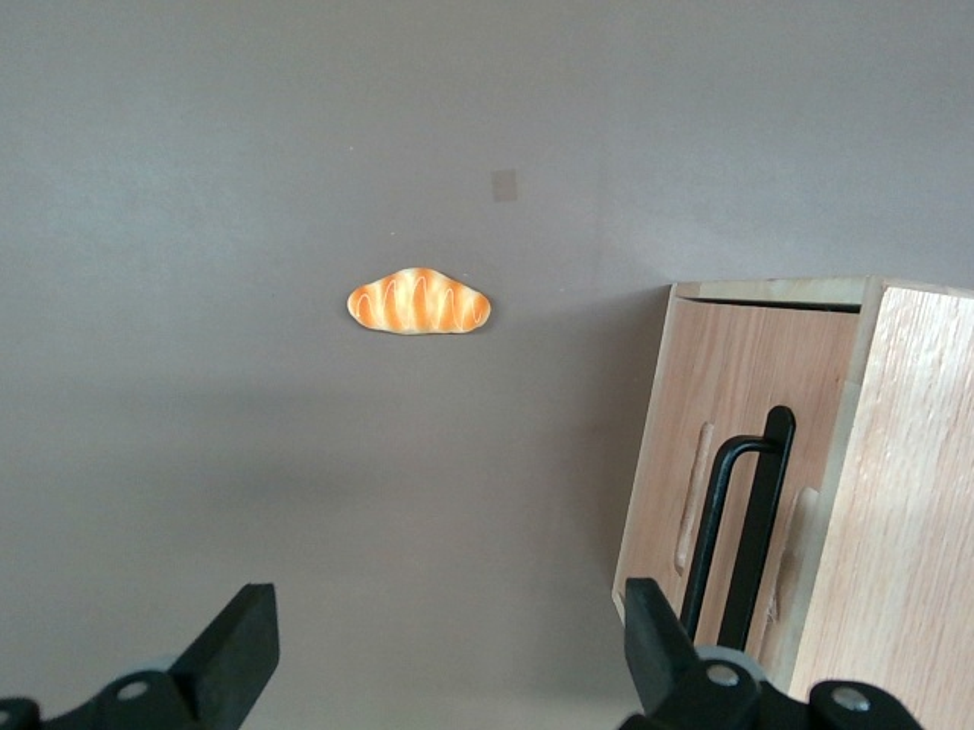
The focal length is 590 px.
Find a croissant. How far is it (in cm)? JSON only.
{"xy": [414, 300], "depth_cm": 55.4}
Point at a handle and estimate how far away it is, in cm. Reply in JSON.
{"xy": [772, 444], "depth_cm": 34.2}
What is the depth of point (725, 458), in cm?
35.1
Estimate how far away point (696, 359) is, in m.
0.498
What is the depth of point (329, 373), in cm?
60.1
